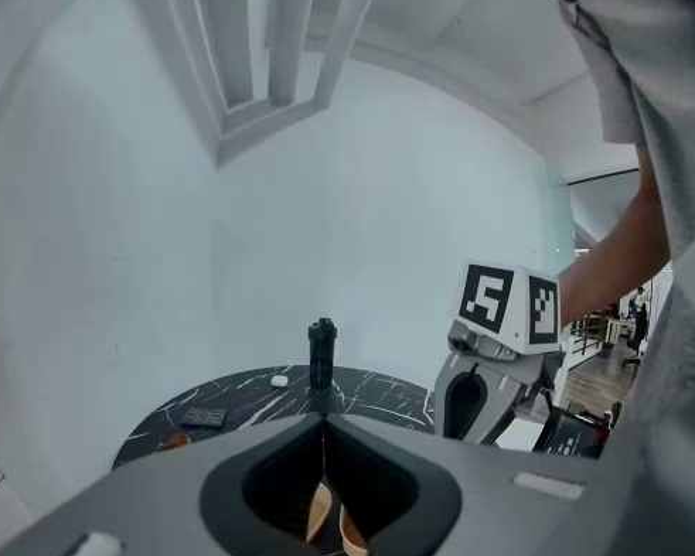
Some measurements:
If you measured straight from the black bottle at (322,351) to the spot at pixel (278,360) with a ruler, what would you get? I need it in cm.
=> 49.3cm
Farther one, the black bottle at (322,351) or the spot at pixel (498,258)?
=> the spot at pixel (498,258)
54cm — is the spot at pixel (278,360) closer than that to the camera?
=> nope
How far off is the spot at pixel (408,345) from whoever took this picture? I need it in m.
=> 1.159m
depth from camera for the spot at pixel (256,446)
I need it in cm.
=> 5.8cm
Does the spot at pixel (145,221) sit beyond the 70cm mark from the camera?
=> nope
